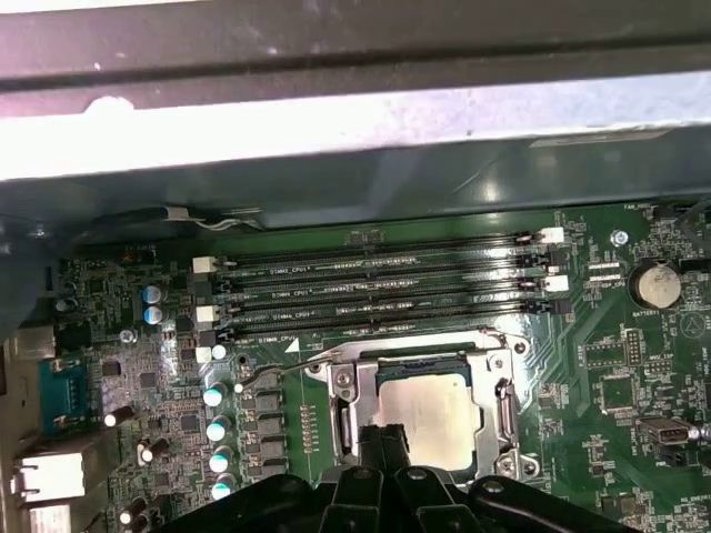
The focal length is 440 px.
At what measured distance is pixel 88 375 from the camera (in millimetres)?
197

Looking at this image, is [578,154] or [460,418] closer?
[578,154]

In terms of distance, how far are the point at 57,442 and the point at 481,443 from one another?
180mm

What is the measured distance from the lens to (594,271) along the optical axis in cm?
20.6

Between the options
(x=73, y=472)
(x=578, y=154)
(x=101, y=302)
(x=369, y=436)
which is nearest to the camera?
(x=578, y=154)

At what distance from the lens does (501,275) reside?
201 mm

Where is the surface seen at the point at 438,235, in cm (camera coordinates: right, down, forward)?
(3.8, -1.7, 20.1)

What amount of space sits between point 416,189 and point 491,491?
0.088 m

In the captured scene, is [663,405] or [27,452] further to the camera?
[663,405]

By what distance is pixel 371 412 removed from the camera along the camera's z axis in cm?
19.4

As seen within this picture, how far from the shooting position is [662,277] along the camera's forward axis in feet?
0.658

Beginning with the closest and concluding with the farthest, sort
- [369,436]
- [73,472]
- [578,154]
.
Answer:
[578,154]
[369,436]
[73,472]

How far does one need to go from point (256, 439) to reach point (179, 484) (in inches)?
1.61

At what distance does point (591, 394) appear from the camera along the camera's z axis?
8.06 inches

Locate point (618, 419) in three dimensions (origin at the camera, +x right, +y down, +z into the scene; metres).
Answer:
(0.124, 0.069, 0.205)

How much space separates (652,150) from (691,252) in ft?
0.403

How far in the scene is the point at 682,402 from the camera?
206mm

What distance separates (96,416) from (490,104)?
0.700ft

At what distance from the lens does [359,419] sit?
19.4 centimetres

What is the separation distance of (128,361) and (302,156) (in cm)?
18.2

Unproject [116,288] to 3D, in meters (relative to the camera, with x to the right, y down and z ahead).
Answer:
(-0.108, 0.007, 0.198)

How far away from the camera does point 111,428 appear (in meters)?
0.193
